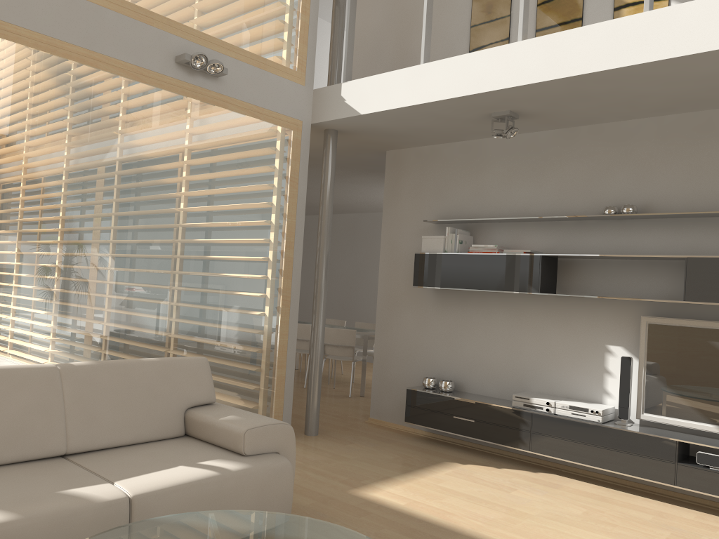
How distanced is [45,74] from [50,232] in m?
0.95

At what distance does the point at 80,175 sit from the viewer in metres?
3.90

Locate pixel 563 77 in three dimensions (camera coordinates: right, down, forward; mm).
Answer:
(1272, -1198, 3883)

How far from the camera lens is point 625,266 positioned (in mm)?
4627

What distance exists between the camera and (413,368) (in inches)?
230

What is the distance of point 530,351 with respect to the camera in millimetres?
5078

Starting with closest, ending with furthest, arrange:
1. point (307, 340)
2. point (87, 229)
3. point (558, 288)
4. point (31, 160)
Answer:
point (31, 160) → point (87, 229) → point (558, 288) → point (307, 340)

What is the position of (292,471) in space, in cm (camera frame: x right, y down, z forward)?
(-35, 105, 322)

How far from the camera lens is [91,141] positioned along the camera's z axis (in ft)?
13.0

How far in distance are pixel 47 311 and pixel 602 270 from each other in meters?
3.87

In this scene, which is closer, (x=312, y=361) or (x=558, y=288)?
(x=558, y=288)

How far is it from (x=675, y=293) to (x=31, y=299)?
4237 millimetres

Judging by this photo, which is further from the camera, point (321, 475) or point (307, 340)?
point (307, 340)

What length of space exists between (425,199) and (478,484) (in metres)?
2.66

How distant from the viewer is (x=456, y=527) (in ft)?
11.5

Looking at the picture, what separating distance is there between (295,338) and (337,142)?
6.44ft

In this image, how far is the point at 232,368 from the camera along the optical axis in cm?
482

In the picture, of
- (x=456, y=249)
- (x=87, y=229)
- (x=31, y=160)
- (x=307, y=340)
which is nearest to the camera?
(x=31, y=160)

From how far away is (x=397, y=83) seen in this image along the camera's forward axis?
477cm

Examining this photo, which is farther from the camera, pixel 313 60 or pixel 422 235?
pixel 422 235

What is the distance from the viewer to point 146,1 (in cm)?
420

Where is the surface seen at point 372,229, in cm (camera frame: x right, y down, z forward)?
(24, -72, 1129)

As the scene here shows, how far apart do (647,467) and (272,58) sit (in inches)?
162
